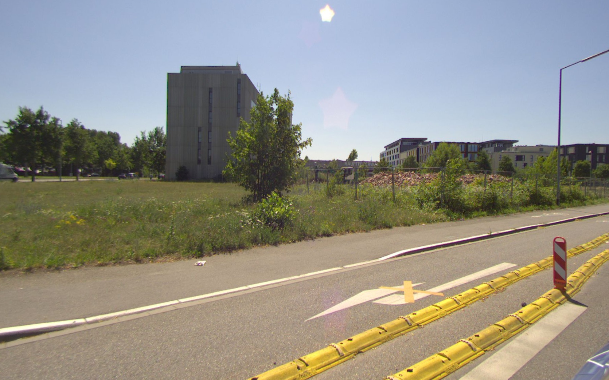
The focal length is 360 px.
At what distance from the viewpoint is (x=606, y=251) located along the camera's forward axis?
749cm

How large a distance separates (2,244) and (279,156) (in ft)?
38.6

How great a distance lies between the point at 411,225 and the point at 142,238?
7.86 m

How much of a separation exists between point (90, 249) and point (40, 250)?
780mm

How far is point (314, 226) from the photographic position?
9405 mm

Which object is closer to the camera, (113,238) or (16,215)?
(113,238)

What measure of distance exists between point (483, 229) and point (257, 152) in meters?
10.2

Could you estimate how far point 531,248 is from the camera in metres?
8.33

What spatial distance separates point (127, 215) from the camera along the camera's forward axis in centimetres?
1035

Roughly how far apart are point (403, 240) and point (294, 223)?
274 cm

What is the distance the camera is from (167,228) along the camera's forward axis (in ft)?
26.7

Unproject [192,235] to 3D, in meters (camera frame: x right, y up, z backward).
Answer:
(-2.41, -0.94, -7.82)

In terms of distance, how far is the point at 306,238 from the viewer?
873 centimetres

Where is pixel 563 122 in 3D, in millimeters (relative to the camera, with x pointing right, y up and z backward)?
(15851, 4002, -21856)

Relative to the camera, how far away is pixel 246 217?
9372 millimetres

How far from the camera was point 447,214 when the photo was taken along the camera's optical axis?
13512mm

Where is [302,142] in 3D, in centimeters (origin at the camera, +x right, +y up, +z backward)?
(-9, 209, -1662)

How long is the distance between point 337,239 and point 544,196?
18100mm

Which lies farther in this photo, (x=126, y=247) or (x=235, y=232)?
(x=235, y=232)

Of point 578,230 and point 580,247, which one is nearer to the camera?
point 580,247

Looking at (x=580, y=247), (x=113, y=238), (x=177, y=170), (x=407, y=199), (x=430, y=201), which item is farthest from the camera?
(x=177, y=170)

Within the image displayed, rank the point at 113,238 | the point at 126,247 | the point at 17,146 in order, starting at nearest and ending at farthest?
the point at 126,247 → the point at 113,238 → the point at 17,146

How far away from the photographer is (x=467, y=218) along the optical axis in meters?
13.9
